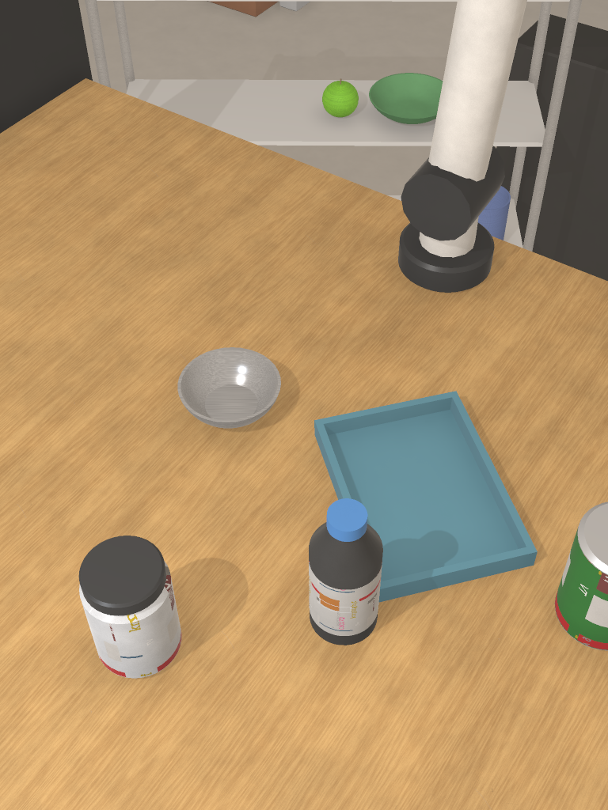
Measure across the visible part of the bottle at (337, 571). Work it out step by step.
Physical size ≈ 5.5 cm
Opposite edges: (309, 571), (381, 571)
Size in the image = 381 − 309 = 72 px
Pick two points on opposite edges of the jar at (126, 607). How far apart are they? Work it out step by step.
Physical size ≈ 6.7 cm
Opposite edges: (86, 615), (174, 598)
Size in the image = √((174 − 86)² + (615 − 598)²) = 90 px
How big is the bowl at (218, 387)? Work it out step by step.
Physical size ≈ 9.9 cm
Opposite edges: (177, 387), (279, 387)
Size in the image = 279 − 177 = 102 px
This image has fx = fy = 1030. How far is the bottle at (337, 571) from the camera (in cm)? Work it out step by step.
Distance = focal length × physical size ÷ size in the image = 1030 × 5.5 ÷ 72 = 78.7 cm
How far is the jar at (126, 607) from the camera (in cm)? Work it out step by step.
Distance = focal length × physical size ÷ size in the image = 1030 × 6.7 ÷ 90 = 76.7 cm
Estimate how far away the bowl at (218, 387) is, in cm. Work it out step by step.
Distance = focal length × physical size ÷ size in the image = 1030 × 9.9 ÷ 102 = 100.0 cm
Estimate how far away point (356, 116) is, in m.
1.93
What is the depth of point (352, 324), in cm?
109.5
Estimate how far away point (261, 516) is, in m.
0.93
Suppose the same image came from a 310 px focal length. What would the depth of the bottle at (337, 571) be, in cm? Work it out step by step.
Distance = focal length × physical size ÷ size in the image = 310 × 5.5 ÷ 72 = 23.7 cm
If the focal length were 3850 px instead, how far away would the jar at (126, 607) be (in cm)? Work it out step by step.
Distance = focal length × physical size ÷ size in the image = 3850 × 6.7 ÷ 90 = 286.6 cm
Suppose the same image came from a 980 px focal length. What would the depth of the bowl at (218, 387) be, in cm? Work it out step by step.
Distance = focal length × physical size ÷ size in the image = 980 × 9.9 ÷ 102 = 95.1 cm
